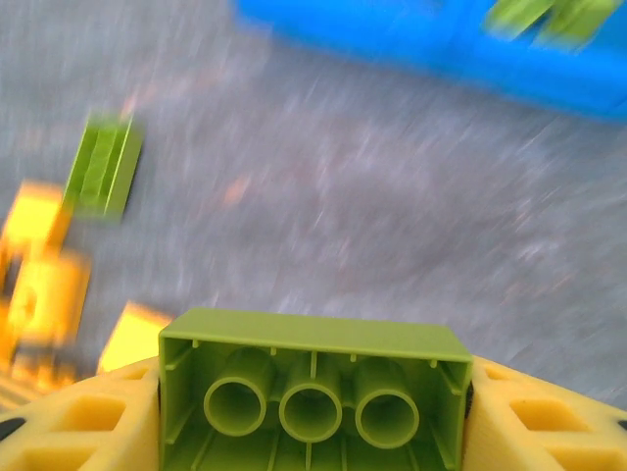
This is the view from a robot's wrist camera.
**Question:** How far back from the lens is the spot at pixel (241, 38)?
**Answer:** 30.7 cm

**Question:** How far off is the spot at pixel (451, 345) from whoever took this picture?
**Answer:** 8.2 cm

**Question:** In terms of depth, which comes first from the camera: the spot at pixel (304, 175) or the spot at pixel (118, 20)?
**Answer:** the spot at pixel (304, 175)

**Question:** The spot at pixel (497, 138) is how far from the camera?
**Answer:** 27.2 cm

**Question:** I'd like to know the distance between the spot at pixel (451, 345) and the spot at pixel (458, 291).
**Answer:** 17.0 cm

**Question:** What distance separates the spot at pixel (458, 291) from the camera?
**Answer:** 24.1 cm

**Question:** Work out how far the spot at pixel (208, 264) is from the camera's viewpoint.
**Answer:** 25.2 cm

